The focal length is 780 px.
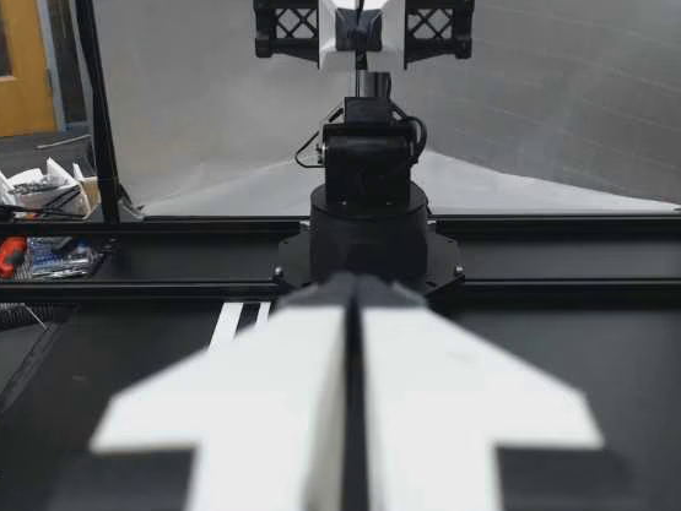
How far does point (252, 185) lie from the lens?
3.398 feet

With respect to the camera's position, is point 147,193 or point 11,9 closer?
point 147,193

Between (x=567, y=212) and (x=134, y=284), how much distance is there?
526 millimetres

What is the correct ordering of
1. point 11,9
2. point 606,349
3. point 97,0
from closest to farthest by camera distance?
1. point 606,349
2. point 97,0
3. point 11,9

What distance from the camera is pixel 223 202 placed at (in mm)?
986

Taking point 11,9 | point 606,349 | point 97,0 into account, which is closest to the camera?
point 606,349

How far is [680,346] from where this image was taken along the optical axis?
0.688m

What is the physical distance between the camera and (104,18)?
913 mm

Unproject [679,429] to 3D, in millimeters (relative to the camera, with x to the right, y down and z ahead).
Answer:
(257, 132, 589)

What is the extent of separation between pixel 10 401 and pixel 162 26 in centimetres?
50.9

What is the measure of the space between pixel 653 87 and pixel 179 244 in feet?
2.039

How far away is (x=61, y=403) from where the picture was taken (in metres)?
0.626

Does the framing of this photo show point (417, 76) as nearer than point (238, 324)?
No

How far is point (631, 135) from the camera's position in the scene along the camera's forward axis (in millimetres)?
1027

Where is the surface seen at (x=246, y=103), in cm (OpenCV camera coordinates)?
(-12.5, -20.1, 103.4)

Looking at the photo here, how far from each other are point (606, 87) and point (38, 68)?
5.714 ft

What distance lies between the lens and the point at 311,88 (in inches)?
41.89

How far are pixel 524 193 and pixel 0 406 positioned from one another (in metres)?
0.677

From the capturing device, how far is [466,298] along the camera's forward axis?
2.523 feet

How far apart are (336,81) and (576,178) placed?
353 millimetres

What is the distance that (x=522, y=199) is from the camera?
997mm

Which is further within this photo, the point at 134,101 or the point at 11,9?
the point at 11,9

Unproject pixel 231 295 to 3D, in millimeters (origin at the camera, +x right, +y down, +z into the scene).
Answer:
(-108, 40, 774)
